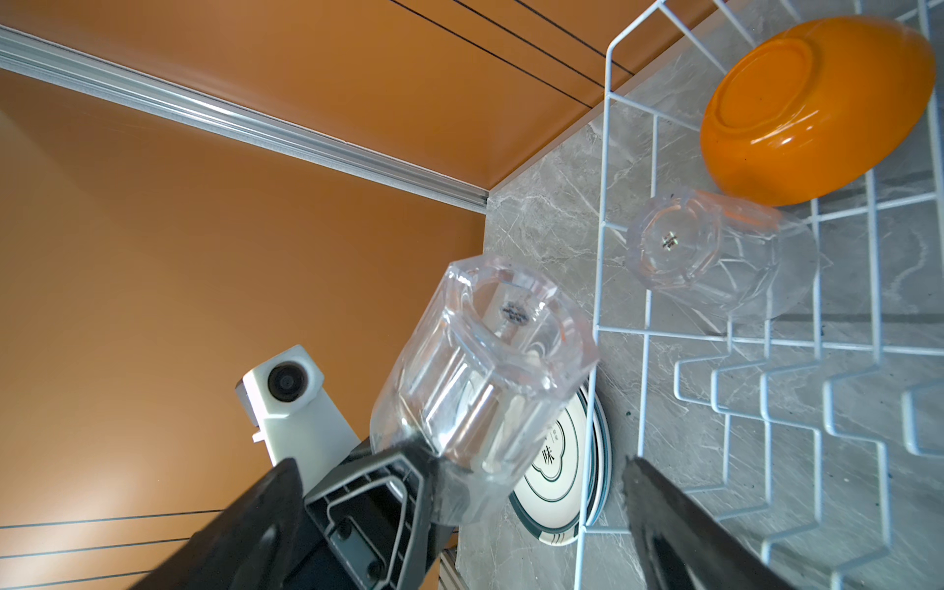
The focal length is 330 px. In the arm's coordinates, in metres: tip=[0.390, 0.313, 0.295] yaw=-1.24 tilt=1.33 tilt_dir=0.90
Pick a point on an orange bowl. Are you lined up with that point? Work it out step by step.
Orange bowl: at (814, 107)
Spot straight below the gripper: (875, 471)
Offset right in the image ≈ 0.073 m, ignoring height (the point only appears left of the landing spot because of the viewpoint)
Offset up in the image ≈ 0.179 m
Image right, in the arm's axes = (cos(yaw), sin(yaw)) = (cos(-1.24), sin(-1.24)) = (0.325, -0.946)
Image up, in the arm's axes = (-sin(yaw), cos(yaw)) = (0.946, 0.325)
Move = offset right × image right + offset up × image up = 0.073 × (0.325, -0.946) + 0.179 × (0.946, 0.325) = (0.193, -0.011) m
Target = tip + move = (0.390, 0.313) + (0.193, -0.011) = (0.583, 0.302) m
Length of the move = √(0.193² + (-0.011)²) = 0.193 m
Lined up (within 0.02 m)? 0.193 ≥ 0.02, so no
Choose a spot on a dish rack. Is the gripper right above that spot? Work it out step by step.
Dish rack: at (853, 562)
Spot straight below the gripper: (875, 471)
Offset right in the image ≈ -0.028 m
Offset up in the image ≈ -0.045 m
Image right, in the arm's axes = (cos(yaw), sin(yaw)) = (cos(-1.24), sin(-1.24)) = (0.325, -0.946)
Image up, in the arm's axes = (-sin(yaw), cos(yaw)) = (0.946, 0.325)
Move = offset right × image right + offset up × image up = -0.028 × (0.325, -0.946) + (-0.045) × (0.946, 0.325) = (-0.052, 0.012) m
Target = tip + move = (0.390, 0.313) + (-0.052, 0.012) = (0.338, 0.325) m
Length of the move = √((-0.052)² + 0.012²) = 0.053 m
Lined up (within 0.02 m)? 0.053 ≥ 0.02, so no
